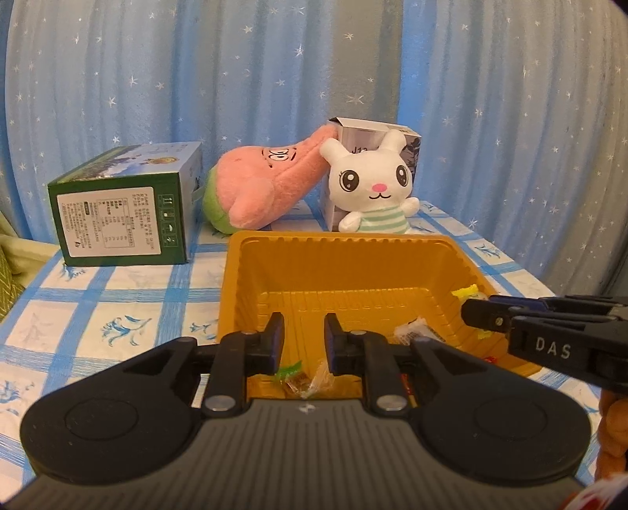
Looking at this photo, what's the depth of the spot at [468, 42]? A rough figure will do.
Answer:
~498 mm
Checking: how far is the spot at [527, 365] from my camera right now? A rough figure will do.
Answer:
~185 mm
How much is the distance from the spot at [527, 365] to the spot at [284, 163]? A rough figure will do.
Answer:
~415 mm
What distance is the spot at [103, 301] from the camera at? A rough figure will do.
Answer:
~285 mm
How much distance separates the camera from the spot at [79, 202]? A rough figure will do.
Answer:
~294 mm
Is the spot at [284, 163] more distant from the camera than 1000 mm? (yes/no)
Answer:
no
